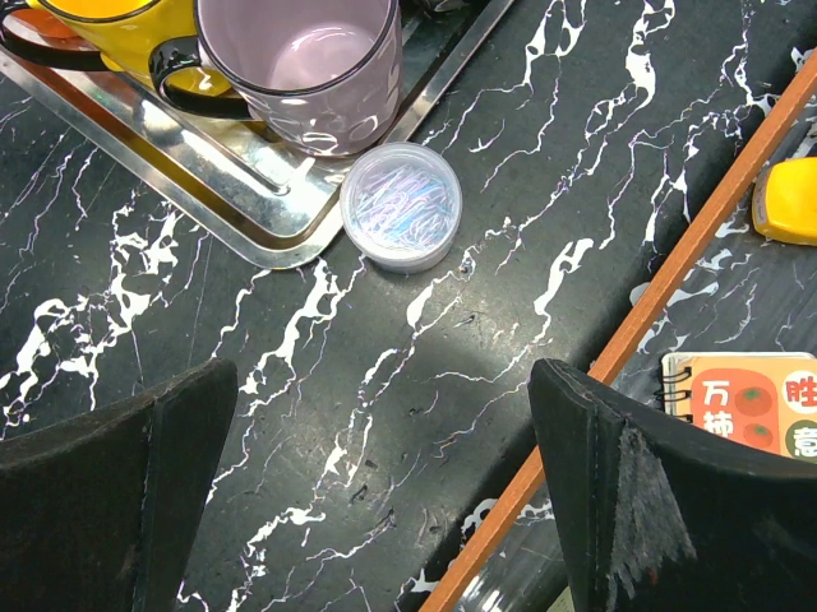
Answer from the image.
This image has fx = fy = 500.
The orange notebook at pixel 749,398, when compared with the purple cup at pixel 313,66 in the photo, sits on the right.
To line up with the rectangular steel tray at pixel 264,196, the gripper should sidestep left.
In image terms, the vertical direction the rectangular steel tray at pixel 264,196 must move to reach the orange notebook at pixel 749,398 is down.
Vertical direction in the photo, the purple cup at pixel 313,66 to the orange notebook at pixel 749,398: down.
